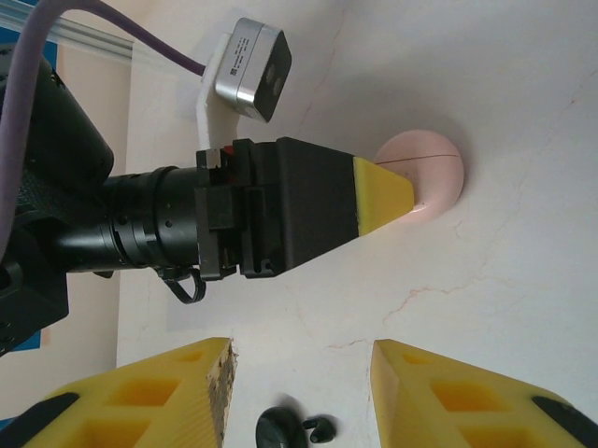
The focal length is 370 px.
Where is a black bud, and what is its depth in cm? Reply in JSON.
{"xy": [320, 430], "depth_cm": 24.9}
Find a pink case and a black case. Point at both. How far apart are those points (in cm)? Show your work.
Pink case: at (425, 172), depth ≈ 18.3 cm
Black case: at (278, 432), depth ≈ 27.3 cm
Difference in the image plane ≈ 19.9 cm
Depth difference = 27.3 - 18.3 = 9.0 cm
Total distance = √(difference in the image plane² + depth difference²) = √(19.9² + 9.0²) = 21.8 cm
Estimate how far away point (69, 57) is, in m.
0.77
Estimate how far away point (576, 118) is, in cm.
15.2
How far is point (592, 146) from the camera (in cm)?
14.7
